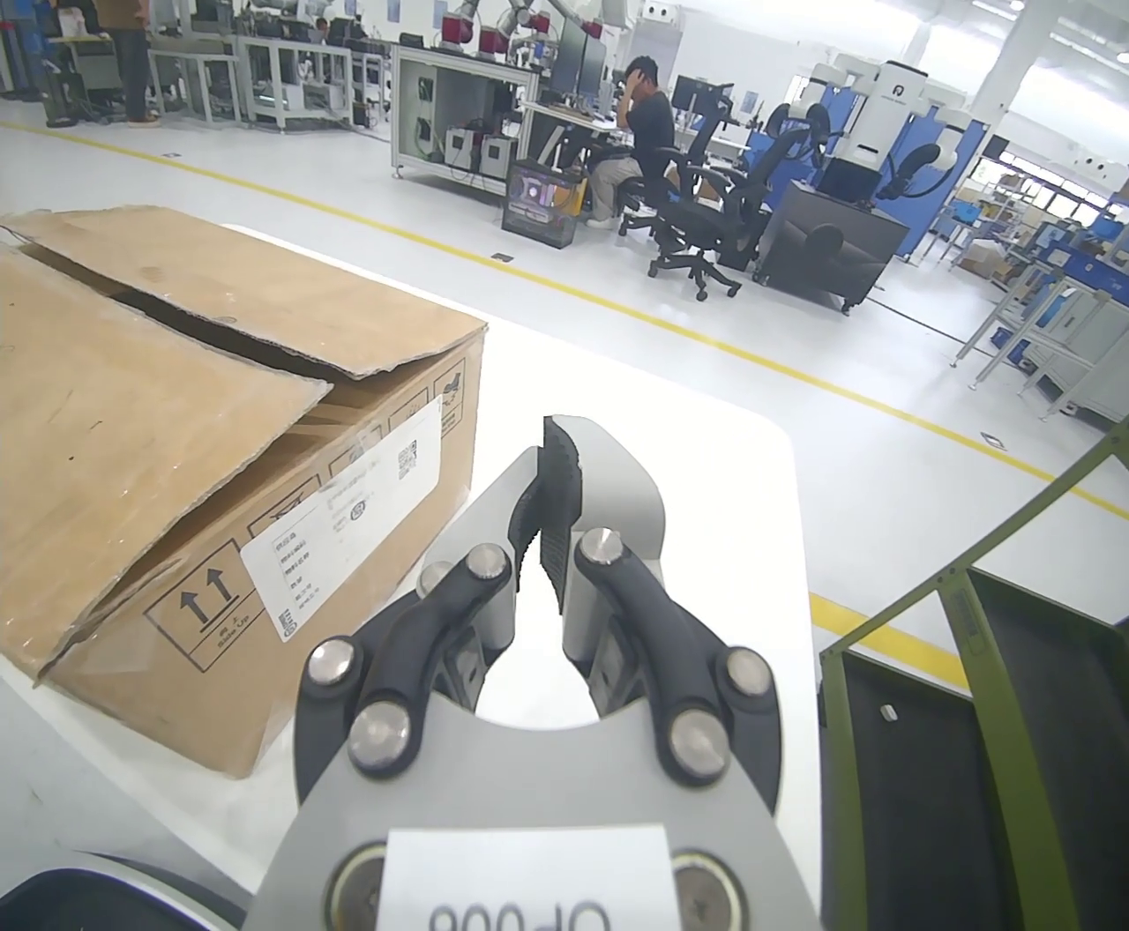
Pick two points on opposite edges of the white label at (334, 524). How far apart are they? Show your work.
Physical span ≈ 12.2 cm
Opposite edges: (261, 598), (441, 418)
Span in the image = sqrt((441 - 261)^2 + (598 - 418)^2) = 255 px
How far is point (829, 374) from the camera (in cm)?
218.8
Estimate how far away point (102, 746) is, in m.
0.202
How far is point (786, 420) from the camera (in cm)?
179.8
